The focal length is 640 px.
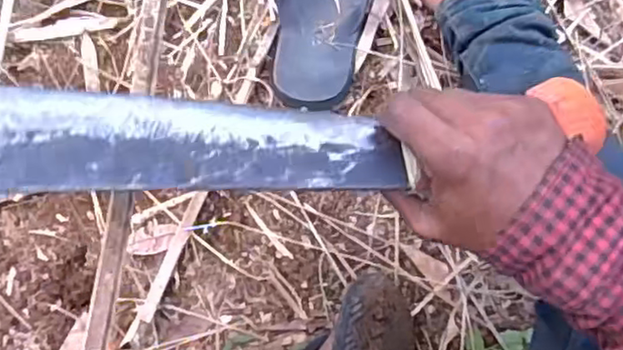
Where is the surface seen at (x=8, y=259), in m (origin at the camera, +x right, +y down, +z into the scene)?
(-0.275, 0.075, 0.594)

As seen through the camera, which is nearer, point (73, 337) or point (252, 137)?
point (252, 137)

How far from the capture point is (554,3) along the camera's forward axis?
25.48 inches

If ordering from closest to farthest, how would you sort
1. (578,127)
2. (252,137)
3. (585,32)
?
(252,137) → (578,127) → (585,32)

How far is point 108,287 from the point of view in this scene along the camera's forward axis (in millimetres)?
301

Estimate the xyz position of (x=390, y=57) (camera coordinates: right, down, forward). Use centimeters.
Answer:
(8.0, -12.0, 63.2)

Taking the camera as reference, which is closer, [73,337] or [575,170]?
[575,170]

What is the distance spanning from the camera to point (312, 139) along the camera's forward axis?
30.9 centimetres

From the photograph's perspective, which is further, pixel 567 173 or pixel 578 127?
pixel 578 127

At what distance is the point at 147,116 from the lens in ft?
0.92

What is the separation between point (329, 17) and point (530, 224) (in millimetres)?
390

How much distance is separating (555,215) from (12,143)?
24.0cm

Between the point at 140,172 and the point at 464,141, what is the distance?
0.15 metres

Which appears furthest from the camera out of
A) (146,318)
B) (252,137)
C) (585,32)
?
(585,32)

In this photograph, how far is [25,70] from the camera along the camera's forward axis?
24.90 inches

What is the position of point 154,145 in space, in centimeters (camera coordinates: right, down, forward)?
(-6.8, -1.3, 27.6)

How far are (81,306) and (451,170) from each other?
0.41m

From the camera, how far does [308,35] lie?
0.63m

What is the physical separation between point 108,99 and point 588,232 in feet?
0.76

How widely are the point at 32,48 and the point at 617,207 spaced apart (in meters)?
0.56

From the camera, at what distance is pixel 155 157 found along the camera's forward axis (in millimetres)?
274

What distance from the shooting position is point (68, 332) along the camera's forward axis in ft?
1.87

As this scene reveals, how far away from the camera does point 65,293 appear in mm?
585
